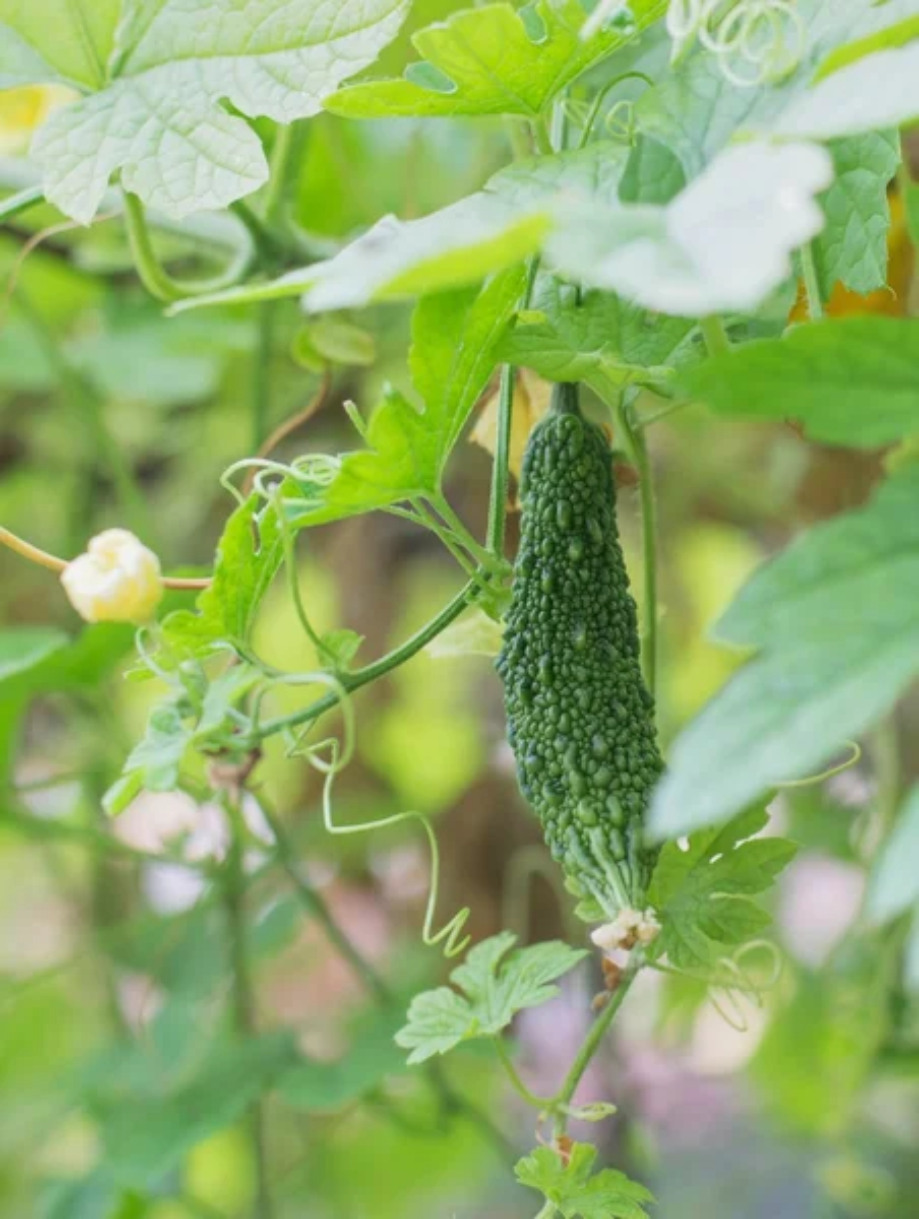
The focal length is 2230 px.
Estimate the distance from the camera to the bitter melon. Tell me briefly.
Around 748 mm.

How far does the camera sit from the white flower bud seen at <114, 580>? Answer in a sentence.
The camera is 731 mm from the white flower bud seen at <114, 580>.

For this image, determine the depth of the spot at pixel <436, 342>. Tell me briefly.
Somewhere near 729 mm.

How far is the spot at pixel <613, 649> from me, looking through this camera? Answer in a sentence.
Its depth is about 754 mm.

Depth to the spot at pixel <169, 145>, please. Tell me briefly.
Maybe 832 mm.

